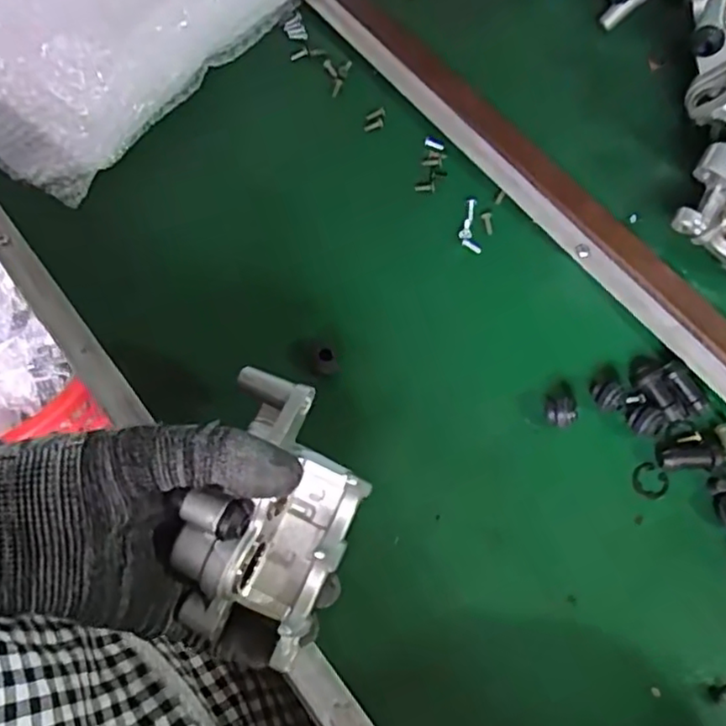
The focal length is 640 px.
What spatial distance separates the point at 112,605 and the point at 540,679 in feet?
0.67

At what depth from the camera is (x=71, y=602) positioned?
241mm

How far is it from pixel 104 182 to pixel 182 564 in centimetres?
25.2

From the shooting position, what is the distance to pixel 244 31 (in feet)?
1.41

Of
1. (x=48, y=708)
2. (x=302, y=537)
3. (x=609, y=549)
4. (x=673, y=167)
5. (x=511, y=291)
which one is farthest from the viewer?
(x=673, y=167)

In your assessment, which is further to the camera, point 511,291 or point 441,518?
point 511,291

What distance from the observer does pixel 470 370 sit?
36.2cm

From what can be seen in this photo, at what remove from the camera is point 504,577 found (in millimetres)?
328

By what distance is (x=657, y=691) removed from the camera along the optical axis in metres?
0.31

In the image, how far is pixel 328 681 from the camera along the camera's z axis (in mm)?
303

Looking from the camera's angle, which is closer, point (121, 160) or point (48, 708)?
point (48, 708)

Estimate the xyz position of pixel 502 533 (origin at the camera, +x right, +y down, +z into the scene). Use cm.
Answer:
(7.3, 8.9, 33.4)

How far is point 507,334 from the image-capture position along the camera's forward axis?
37.3cm

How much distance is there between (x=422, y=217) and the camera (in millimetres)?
399

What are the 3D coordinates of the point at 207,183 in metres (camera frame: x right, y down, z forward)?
(-0.098, -0.113, 0.403)

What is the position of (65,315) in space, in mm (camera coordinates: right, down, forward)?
(-166, -26, 358)

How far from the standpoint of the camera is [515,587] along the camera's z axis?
1.069ft

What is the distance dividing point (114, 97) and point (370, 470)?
0.25m

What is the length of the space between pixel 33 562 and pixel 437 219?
0.932 feet

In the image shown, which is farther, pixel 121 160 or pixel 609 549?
pixel 121 160

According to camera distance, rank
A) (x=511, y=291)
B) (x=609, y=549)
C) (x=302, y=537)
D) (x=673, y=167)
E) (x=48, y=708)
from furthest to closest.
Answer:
(x=673, y=167) > (x=511, y=291) > (x=609, y=549) > (x=302, y=537) > (x=48, y=708)

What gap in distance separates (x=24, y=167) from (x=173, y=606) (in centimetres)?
28.2

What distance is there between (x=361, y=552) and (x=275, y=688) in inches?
4.01
